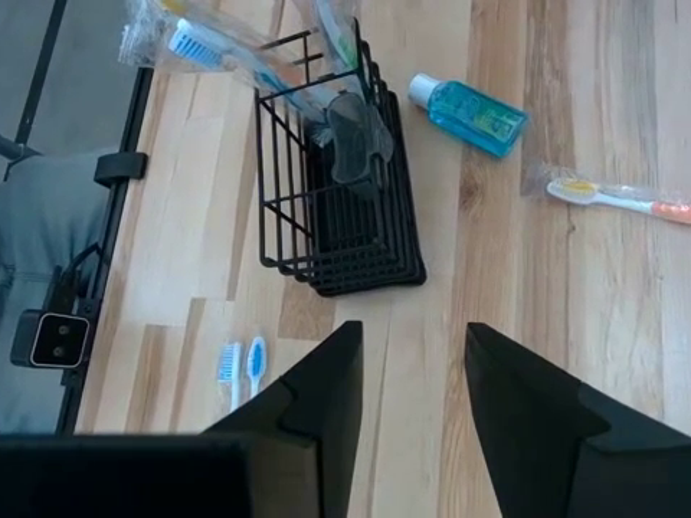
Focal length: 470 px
### Does the small blue bottle at (474, 115) fall inside the left half of the frame?
no

### Which way should the camera pan to bring the small blue bottle at (474, 115) to the centre of the view, left or right?
right

